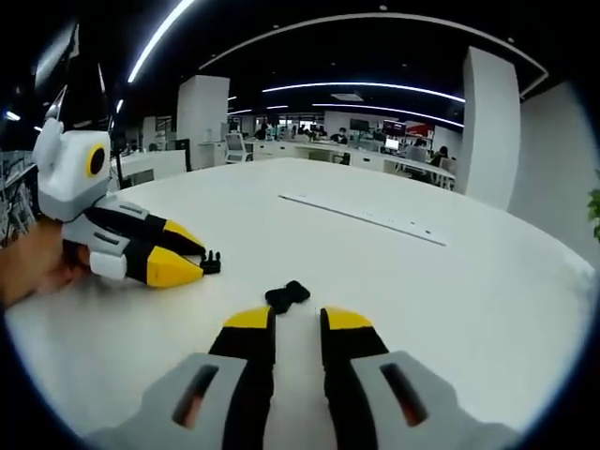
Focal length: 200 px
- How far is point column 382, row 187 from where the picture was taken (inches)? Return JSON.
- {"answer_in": 19.8}
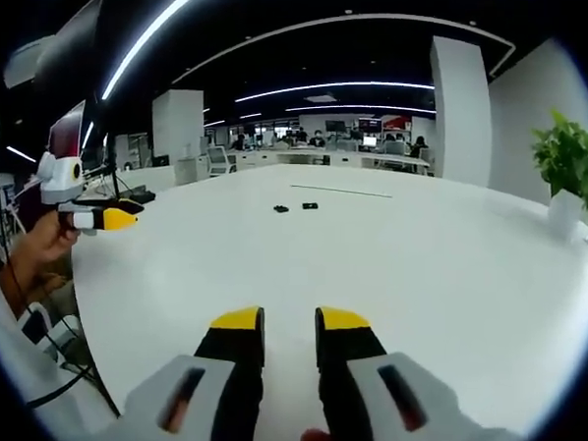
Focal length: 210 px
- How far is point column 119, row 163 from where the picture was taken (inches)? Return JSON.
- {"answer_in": 161.2}
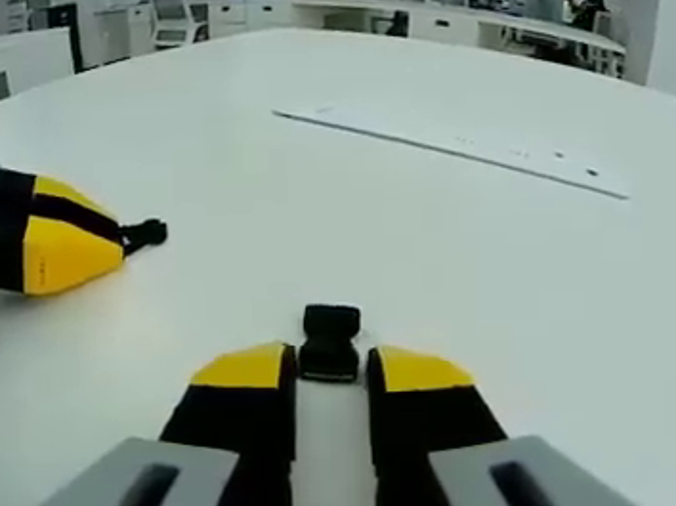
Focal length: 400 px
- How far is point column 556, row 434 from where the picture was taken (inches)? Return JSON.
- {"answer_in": 4.2}
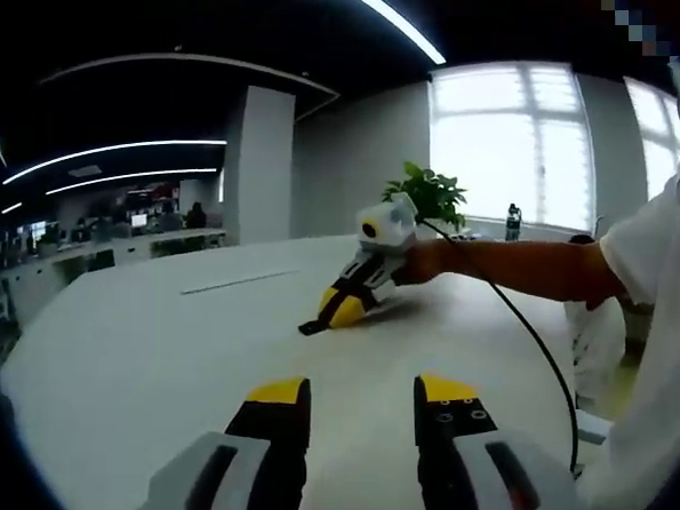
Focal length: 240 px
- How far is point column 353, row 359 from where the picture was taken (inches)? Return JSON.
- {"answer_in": 8.5}
